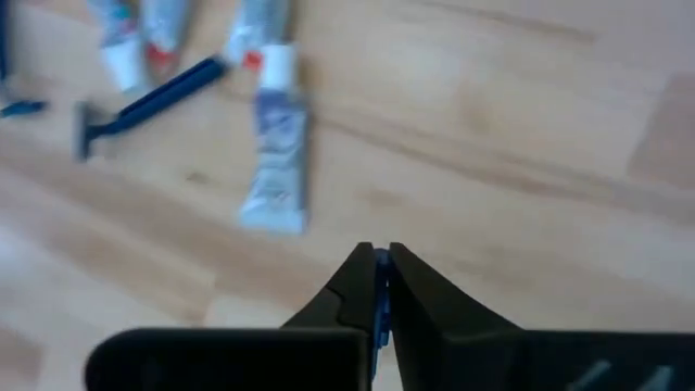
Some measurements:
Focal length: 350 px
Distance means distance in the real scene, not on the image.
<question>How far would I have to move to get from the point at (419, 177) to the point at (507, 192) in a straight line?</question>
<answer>Roughly 42 mm</answer>
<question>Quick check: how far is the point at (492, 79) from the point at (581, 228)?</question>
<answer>Roughly 79 mm</answer>
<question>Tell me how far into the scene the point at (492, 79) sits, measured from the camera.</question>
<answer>Roughly 163 mm</answer>
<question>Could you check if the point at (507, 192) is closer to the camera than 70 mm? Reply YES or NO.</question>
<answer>NO</answer>
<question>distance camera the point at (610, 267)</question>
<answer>Roughly 158 mm</answer>
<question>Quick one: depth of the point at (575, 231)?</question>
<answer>Roughly 161 mm</answer>
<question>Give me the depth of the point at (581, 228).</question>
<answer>Roughly 160 mm</answer>
